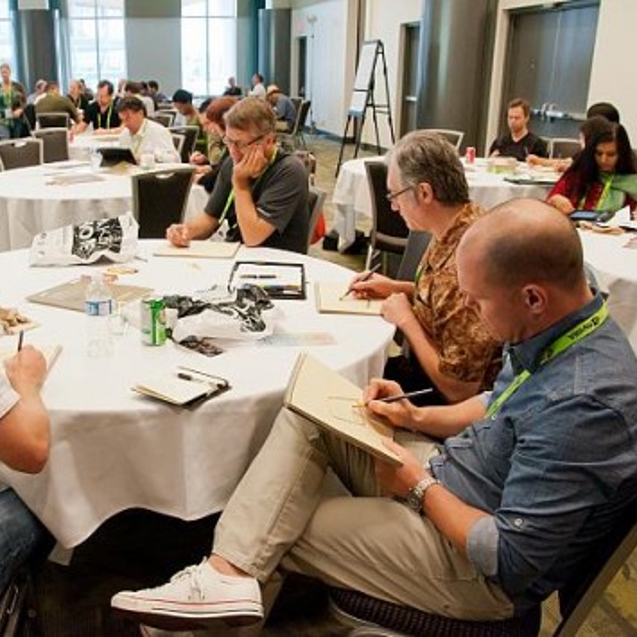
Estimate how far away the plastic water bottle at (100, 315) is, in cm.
213.2
